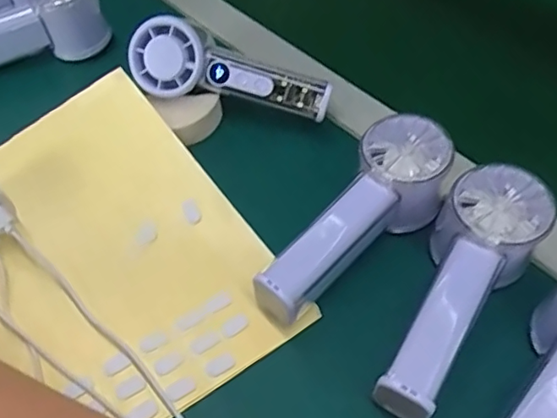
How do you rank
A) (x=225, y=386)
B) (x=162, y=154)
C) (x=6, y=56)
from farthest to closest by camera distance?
(x=6, y=56)
(x=162, y=154)
(x=225, y=386)

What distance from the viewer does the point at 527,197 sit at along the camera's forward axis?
13.25 inches

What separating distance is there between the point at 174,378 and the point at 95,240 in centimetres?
13.1

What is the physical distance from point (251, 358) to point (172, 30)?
239 millimetres

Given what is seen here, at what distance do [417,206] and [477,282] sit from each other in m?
0.069

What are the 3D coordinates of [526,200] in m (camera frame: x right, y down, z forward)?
(0.140, -0.004, 0.337)

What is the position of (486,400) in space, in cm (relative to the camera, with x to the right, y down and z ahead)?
(11.4, 10.6, 32.0)

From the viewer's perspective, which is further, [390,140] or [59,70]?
[59,70]

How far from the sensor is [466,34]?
1.288m

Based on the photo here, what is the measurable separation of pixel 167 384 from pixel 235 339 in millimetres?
47

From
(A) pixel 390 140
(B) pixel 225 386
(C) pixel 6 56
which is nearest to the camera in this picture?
(B) pixel 225 386

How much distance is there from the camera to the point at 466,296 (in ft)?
1.029

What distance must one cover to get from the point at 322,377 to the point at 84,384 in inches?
5.33

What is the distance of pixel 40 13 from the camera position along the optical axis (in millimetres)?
457

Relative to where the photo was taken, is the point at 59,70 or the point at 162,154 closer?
the point at 162,154

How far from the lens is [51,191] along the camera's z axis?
0.405 metres

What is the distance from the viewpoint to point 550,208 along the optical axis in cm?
33.4

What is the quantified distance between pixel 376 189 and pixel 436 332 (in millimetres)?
94

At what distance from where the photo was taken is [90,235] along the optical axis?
15.60 inches

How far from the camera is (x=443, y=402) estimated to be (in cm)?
31.5

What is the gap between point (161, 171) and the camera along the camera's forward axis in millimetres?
404

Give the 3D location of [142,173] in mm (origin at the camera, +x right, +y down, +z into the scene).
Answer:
(-100, -26, 405)

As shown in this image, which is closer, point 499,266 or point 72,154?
point 499,266
